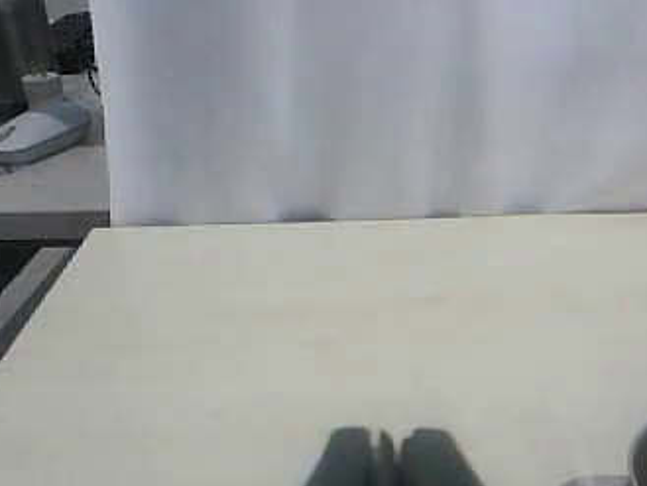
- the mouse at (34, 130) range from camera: 0.85m
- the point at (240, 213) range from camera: 0.69m
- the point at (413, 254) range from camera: 0.63m
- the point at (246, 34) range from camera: 0.63m
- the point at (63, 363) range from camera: 0.54m
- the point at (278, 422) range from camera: 0.48m
